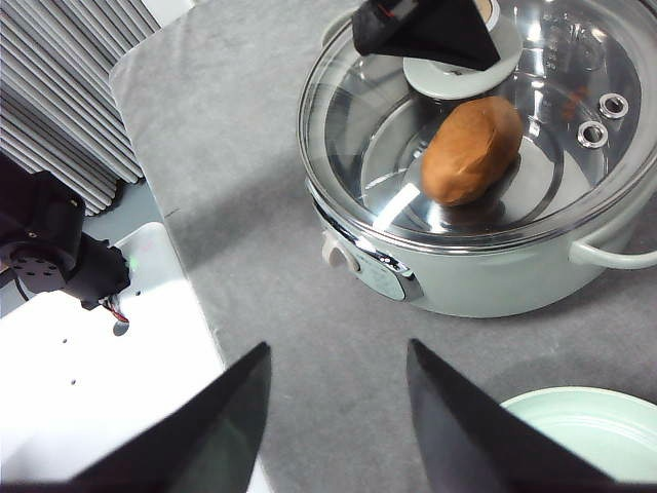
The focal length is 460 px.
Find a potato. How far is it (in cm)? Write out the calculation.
Location: (475, 144)
Edge pixels: (436, 201), (506, 100)
Span in the image = sqrt((506 - 436)**2 + (201 - 100)**2) = 123 px
True span ~ 9.1 cm
Depth = focal length * true span / span in the image = 460 * 9.1 / 123 = 34.0 cm
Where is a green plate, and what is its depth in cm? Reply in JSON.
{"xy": [608, 426], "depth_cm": 31.1}
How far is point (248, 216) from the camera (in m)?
0.496
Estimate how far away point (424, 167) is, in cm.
35.2
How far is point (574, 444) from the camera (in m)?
0.315
